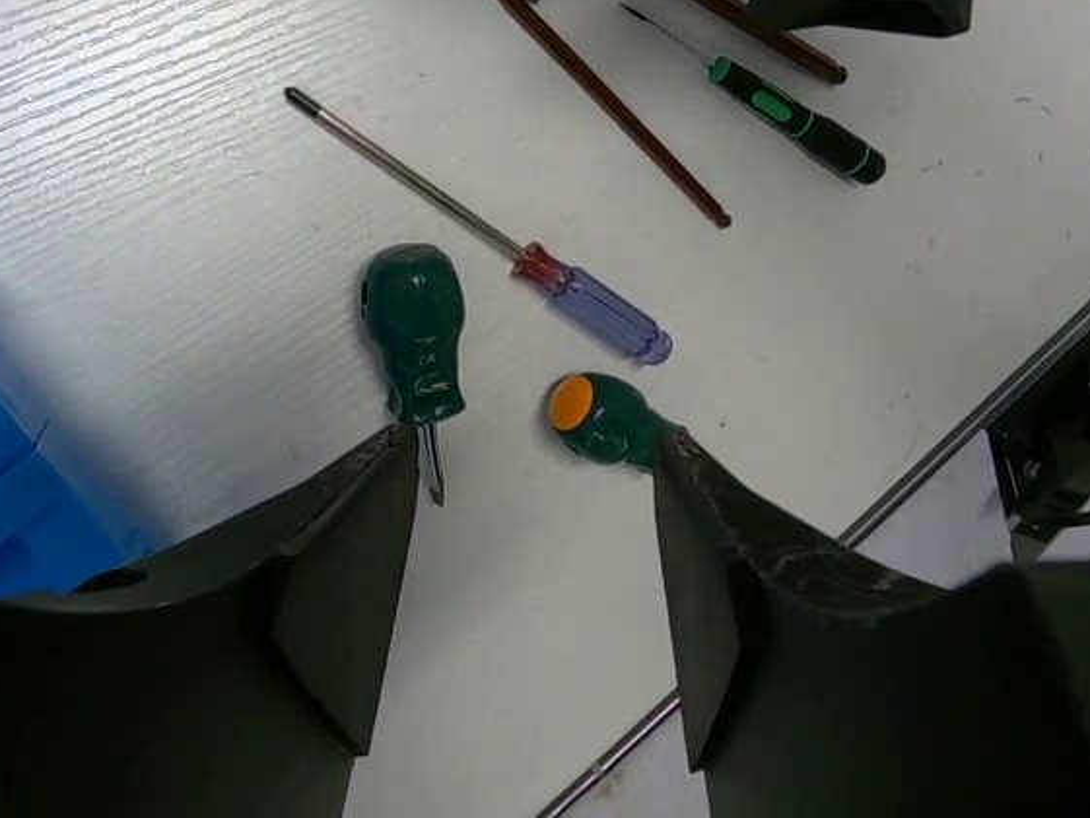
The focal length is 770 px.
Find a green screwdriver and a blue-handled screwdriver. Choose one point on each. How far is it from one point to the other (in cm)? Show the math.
Green screwdriver: at (412, 311), depth ≈ 24.8 cm
Blue-handled screwdriver: at (581, 298), depth ≈ 29.5 cm
Offset across the image ≈ 5.7 cm
Depth offset = 29.5 - 24.8 = 4.7 cm
Total distance = √(offset across the image² + depth offset²) = √(5.7² + 4.7²) = 7.4 cm
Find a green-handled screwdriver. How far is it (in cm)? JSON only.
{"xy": [853, 158], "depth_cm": 34.5}
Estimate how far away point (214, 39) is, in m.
0.236
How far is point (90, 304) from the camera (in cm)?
23.1
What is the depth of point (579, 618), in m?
0.331
